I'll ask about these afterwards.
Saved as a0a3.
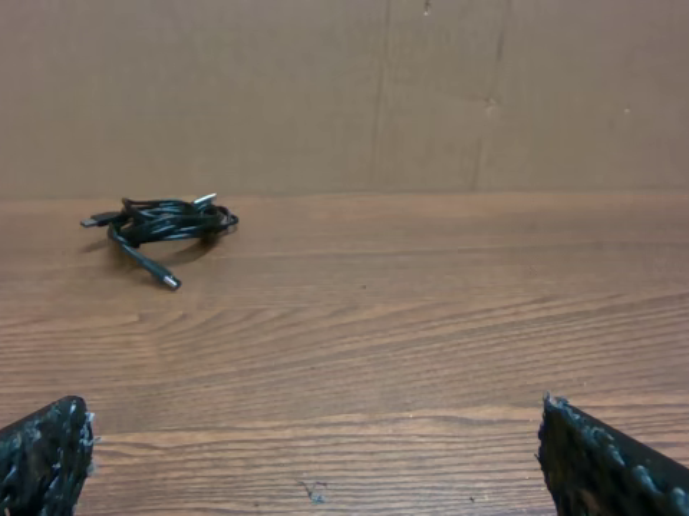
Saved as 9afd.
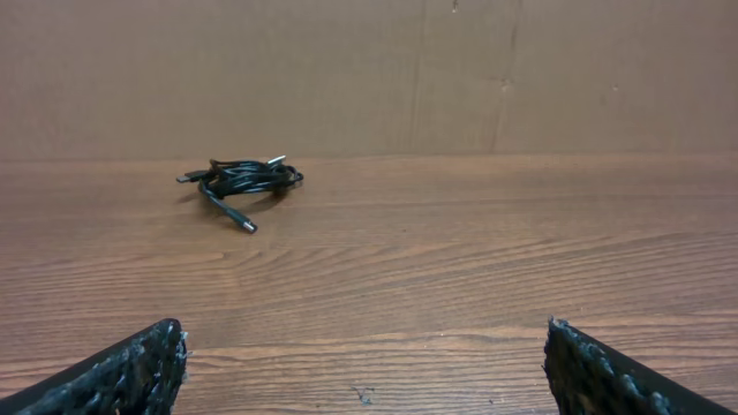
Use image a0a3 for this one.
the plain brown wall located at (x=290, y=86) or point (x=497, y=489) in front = point (x=497, y=489)
